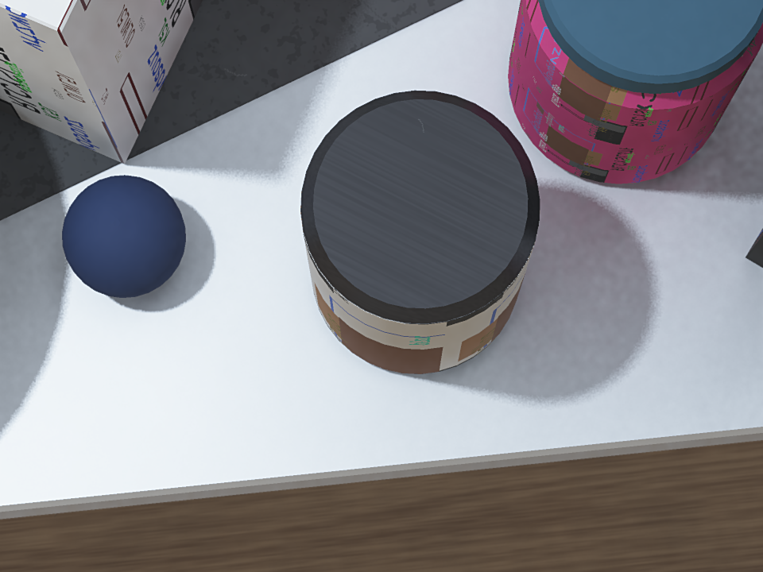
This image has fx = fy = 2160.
Which is nearest the camera out of the can at <419, 229> and the surface at <439, 77>?
the can at <419, 229>
Which is nearest the camera out of the surface at <222, 446> and the surface at <463, 249>?
the surface at <463, 249>
Which is nearest the camera out of the surface at <455, 156> and the surface at <536, 254>?
the surface at <455, 156>
How far off is the surface at <582, 383> from whoever took this picture in cm?
76.3 centimeters
Could you estimate how far the ball at <123, 236> is from the camera in cm?
73.0 centimeters
Estimate the distance that separates the ball at <123, 236> and the can at <419, 229>. Answer in cm.
12.0 centimeters
